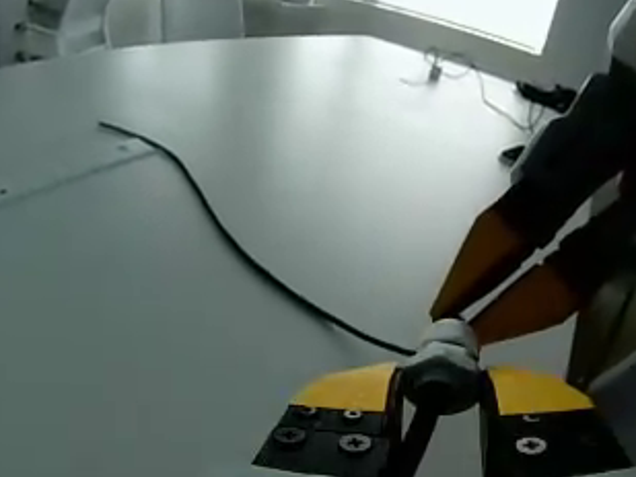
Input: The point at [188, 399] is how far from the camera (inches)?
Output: 11.4 in
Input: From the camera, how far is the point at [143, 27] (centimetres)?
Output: 314.4 cm
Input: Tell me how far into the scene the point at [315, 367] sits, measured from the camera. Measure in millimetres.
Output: 334 mm
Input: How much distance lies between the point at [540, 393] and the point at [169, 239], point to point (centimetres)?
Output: 40.6 cm
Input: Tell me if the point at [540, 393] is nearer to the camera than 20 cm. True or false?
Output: true
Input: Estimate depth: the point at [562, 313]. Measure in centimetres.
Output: 13.9 cm
